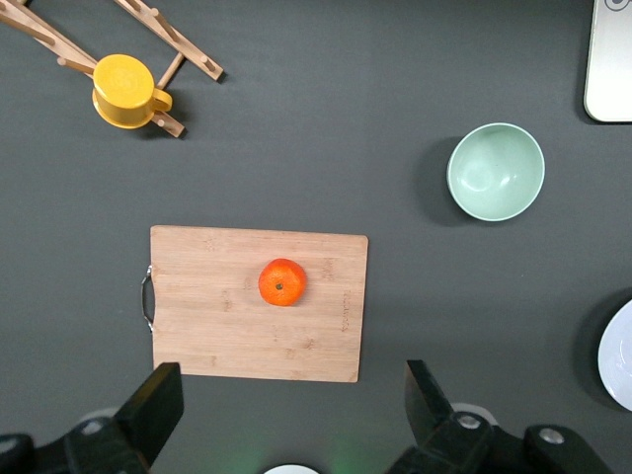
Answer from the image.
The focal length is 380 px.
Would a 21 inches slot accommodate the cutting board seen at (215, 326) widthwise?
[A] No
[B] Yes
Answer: B
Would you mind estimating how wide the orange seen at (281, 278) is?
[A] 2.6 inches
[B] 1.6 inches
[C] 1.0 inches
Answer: A
